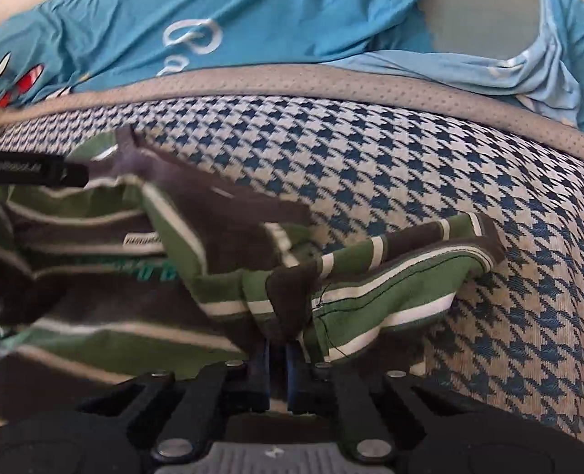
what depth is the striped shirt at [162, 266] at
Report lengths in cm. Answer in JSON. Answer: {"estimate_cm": 19.2}
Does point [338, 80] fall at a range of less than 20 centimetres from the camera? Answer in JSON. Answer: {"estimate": false}
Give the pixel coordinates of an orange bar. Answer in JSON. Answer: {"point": null}
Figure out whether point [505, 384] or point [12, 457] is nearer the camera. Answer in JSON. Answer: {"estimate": "point [12, 457]"}
